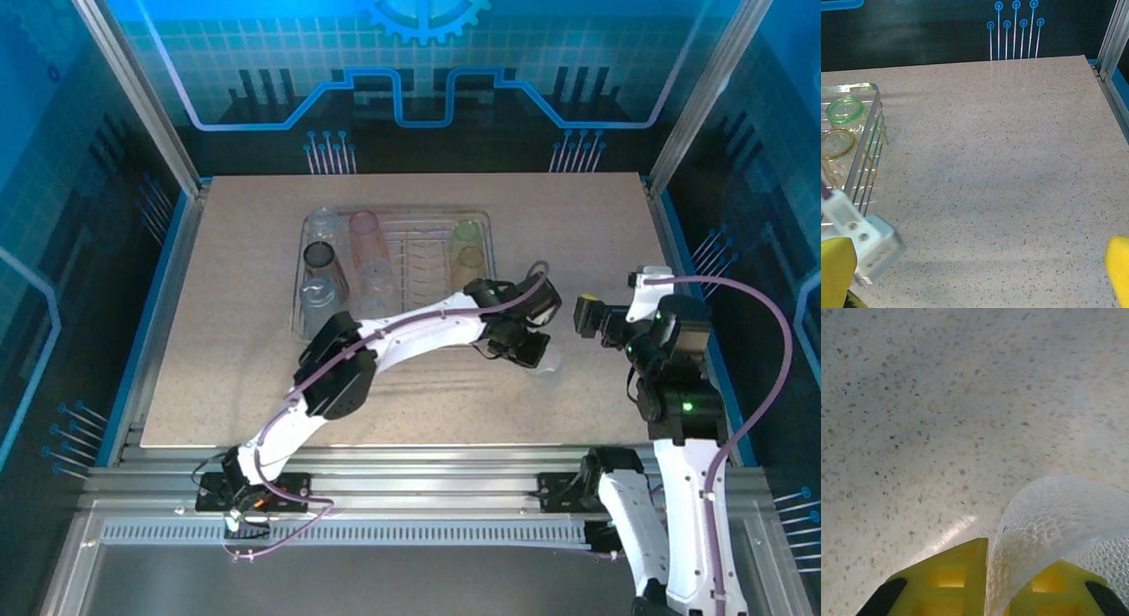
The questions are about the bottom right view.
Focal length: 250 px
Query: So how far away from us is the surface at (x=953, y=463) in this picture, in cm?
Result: 14.9 cm.
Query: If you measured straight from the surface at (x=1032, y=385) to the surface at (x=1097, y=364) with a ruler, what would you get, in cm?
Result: 5.3 cm.
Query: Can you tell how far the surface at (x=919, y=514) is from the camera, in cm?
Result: 14.9 cm.
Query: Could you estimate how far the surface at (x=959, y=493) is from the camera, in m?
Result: 0.153 m.
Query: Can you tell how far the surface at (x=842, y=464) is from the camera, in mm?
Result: 133 mm.
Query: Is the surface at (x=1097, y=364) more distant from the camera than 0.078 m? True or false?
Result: True.
